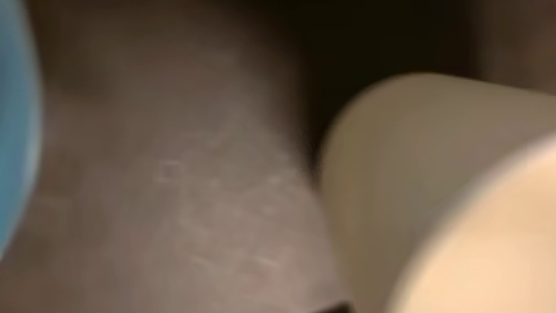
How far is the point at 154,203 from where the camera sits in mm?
166

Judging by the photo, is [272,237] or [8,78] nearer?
[8,78]

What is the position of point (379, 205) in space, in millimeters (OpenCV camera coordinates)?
(20, 10, 116)

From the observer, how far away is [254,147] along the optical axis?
0.545 feet

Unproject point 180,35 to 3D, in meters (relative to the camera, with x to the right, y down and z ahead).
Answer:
(-0.024, -0.030, 0.153)

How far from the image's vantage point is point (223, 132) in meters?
0.163

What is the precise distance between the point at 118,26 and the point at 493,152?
0.097 meters

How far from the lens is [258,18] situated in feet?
0.509

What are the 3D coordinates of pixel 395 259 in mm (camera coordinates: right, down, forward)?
(20, 17, 98)

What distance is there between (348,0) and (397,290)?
0.090 meters

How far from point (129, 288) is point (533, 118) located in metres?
0.122

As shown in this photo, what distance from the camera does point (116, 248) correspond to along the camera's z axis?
0.168 m

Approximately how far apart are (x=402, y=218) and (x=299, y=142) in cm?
6.9

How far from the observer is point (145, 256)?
17.0 centimetres

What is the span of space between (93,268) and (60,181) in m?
0.028

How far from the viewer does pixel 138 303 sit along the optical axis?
0.174 metres

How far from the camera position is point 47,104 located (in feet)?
0.498

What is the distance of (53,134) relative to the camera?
0.155m

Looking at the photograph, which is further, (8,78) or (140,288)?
(140,288)

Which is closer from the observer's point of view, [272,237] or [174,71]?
[174,71]
